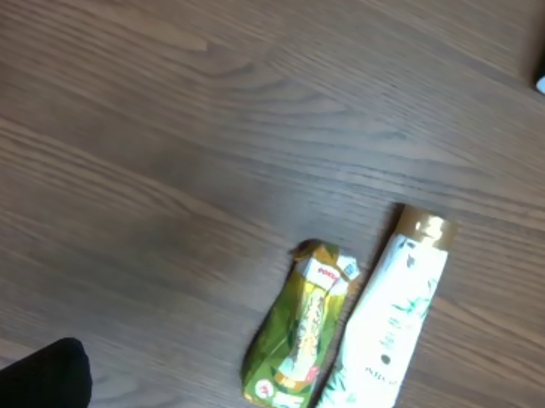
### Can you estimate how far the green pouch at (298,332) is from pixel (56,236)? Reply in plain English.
Straight-line distance, pixel (56,236) to the green pouch at (298,332): 207 mm.

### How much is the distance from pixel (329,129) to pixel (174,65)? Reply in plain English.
Pixel (329,129) and pixel (174,65) sit about 138 mm from each other.

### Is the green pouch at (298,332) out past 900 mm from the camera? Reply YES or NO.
NO

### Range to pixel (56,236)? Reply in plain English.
The depth at pixel (56,236) is 414 mm.

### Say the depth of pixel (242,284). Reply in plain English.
Judging by eye, pixel (242,284) is 422 mm from the camera.

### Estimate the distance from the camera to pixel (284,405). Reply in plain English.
The estimated depth of pixel (284,405) from the camera is 388 mm.

